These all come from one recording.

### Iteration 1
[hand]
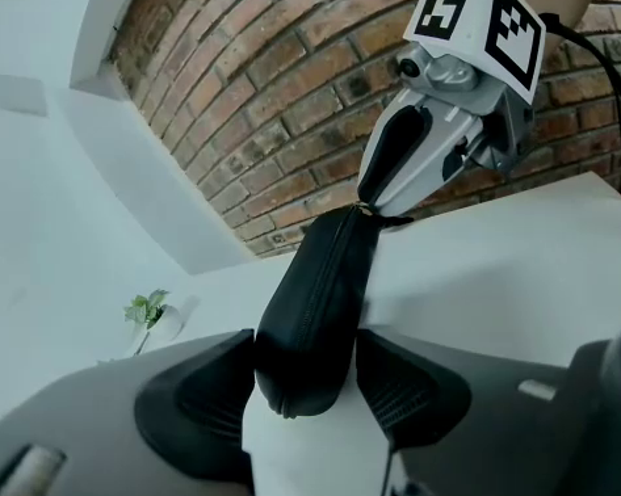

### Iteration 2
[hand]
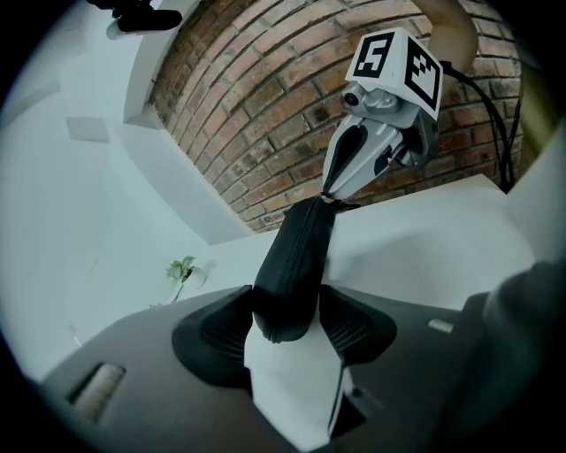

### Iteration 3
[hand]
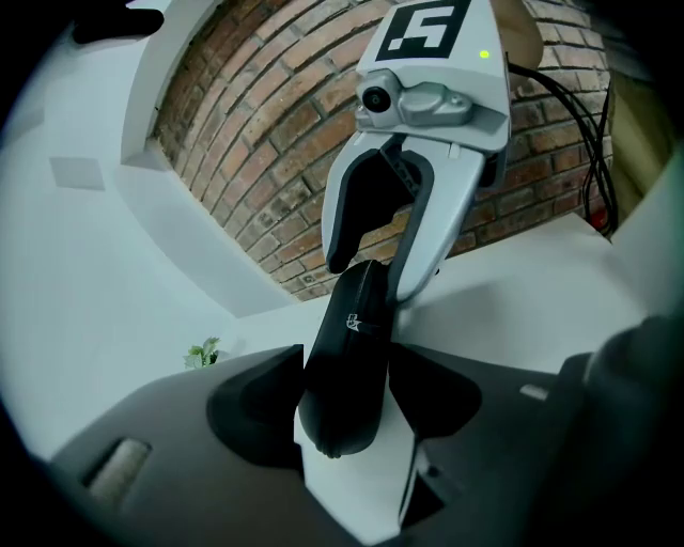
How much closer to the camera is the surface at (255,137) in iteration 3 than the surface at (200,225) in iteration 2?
221 millimetres
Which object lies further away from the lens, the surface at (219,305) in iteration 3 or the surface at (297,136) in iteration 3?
the surface at (219,305) in iteration 3
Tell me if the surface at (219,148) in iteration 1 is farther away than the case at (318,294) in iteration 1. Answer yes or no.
yes
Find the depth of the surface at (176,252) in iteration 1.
about 477 millimetres
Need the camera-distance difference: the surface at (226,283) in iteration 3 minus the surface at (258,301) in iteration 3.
about -77 millimetres
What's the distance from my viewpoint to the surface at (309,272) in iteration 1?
about 120 millimetres
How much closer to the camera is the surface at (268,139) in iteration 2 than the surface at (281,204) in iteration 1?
141 millimetres
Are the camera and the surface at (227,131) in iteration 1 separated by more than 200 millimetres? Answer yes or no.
yes
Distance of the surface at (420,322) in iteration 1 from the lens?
about 124 millimetres
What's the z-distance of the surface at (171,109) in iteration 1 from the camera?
about 373 millimetres
